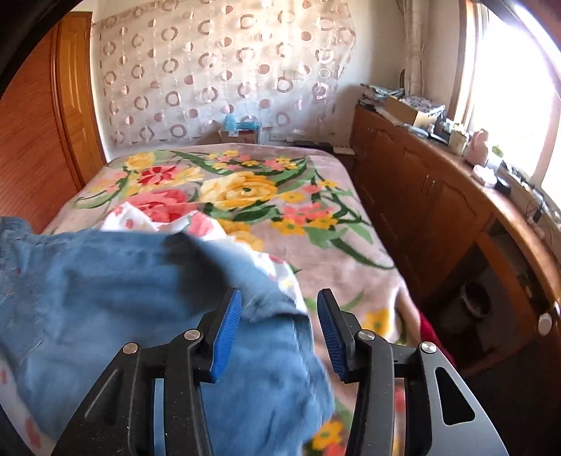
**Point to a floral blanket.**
<262, 196>

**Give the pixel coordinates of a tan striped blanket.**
I don't see any tan striped blanket in this image.

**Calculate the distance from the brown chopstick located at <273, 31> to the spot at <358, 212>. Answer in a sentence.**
I don't see the brown chopstick anywhere in the frame.

